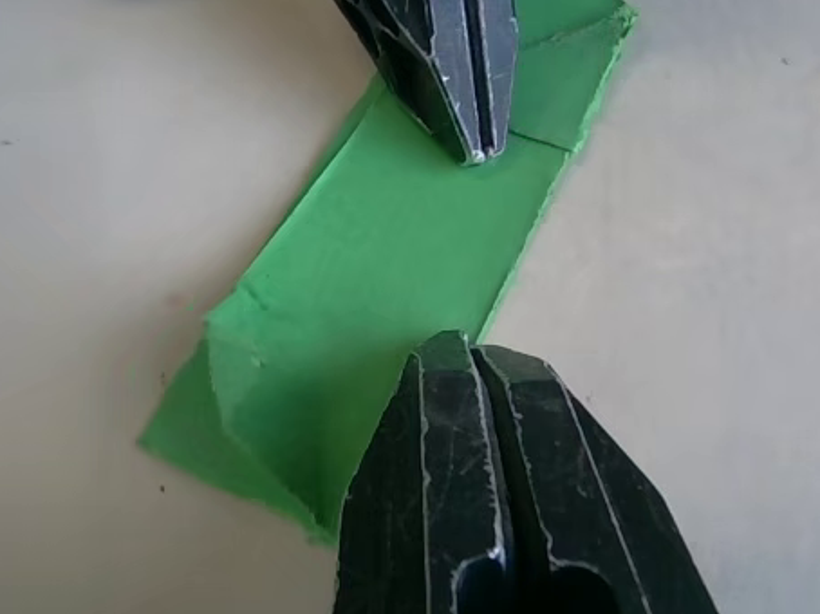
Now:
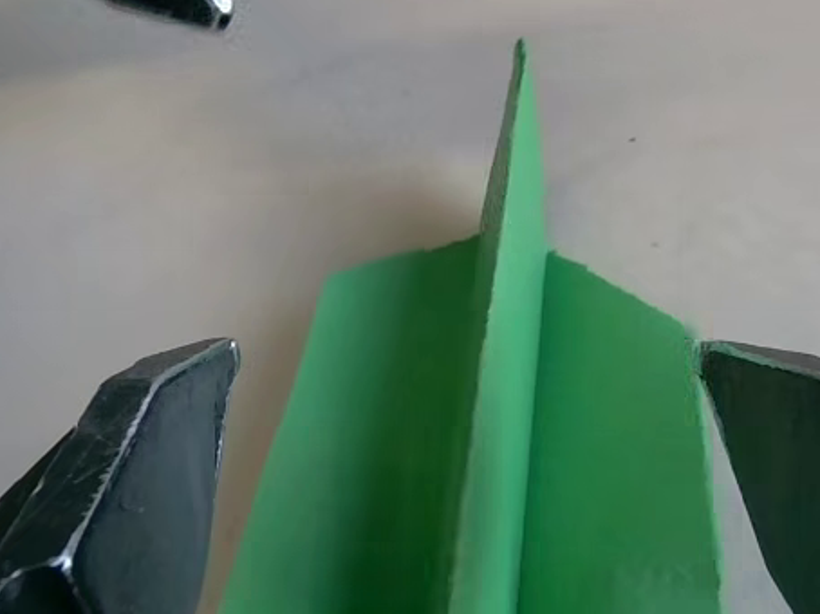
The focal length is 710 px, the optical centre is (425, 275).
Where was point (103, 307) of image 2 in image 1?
[2, 55]
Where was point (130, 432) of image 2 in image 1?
on the gripper
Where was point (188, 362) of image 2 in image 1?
on the gripper
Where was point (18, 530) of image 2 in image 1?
on the gripper
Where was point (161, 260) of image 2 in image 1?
[91, 4]
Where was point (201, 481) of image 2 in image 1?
on the gripper
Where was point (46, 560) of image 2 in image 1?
on the gripper
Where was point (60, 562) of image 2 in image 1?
on the gripper
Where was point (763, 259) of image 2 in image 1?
out of view
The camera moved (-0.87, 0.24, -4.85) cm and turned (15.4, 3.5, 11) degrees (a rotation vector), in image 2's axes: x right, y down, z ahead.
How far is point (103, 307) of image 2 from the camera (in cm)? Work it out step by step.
Match in image 1: (2, 55)
Lens distortion: small
Without the rotation = (2, 55) rotated by (-15.4, -3.5, -11) degrees = (-61, 335)
Shift in x = -61 − 103 = -164 px
Pixels from centre = -61 − 425 = -486 px
Depth = (focal length × move right − pixels from centre × move ahead) / shift = (710 × (-0.87) − (-486) × (-4.85)) / (-164) = (-617.7 − 2357.1) / (-164) = -2974.8 / (-164) = 18.1 cm
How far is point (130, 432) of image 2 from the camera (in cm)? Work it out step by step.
Match in image 1: it moves with the camera, so can't triangulate
Depth by eye ≈ 6.9 cm
